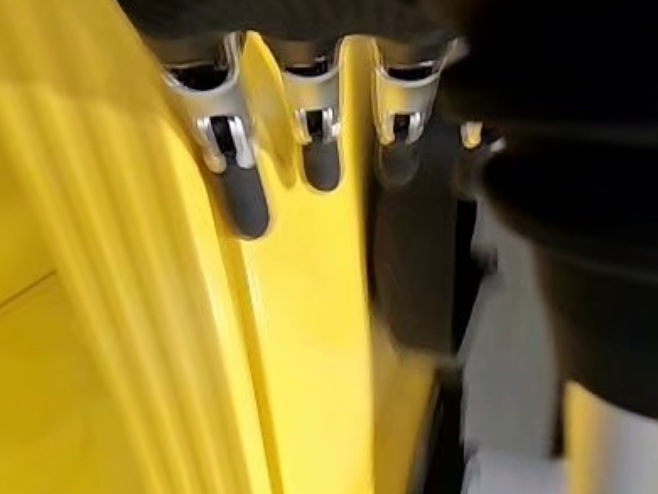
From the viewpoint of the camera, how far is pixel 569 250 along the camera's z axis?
58 millimetres

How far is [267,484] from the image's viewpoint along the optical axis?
19.5 centimetres

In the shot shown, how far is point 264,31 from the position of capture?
9.2 centimetres

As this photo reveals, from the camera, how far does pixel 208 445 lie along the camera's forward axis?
17.9cm

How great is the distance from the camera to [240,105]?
130mm

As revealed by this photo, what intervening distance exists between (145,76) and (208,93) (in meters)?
0.020

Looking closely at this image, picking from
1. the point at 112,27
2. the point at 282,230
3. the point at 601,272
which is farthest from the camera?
the point at 282,230

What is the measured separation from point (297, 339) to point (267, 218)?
0.063 meters

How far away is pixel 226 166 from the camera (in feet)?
0.469

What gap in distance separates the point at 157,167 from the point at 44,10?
0.042m

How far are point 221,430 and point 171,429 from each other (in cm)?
2.0

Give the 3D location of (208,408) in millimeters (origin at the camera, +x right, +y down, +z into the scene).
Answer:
(-40, 54, 172)

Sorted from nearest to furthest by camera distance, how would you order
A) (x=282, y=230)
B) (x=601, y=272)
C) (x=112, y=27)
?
(x=601, y=272) → (x=112, y=27) → (x=282, y=230)

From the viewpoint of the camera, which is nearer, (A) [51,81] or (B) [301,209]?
(A) [51,81]

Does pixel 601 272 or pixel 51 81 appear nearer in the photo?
pixel 601 272

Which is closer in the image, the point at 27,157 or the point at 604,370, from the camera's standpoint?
the point at 604,370

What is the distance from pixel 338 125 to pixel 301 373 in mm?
101

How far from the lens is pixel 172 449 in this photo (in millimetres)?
185

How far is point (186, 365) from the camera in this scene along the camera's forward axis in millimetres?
166

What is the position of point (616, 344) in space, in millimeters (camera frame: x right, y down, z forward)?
(33, 11, 59)

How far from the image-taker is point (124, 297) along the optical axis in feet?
0.527

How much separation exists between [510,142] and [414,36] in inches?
1.37

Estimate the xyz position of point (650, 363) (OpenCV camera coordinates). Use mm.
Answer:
(36, 13, 57)
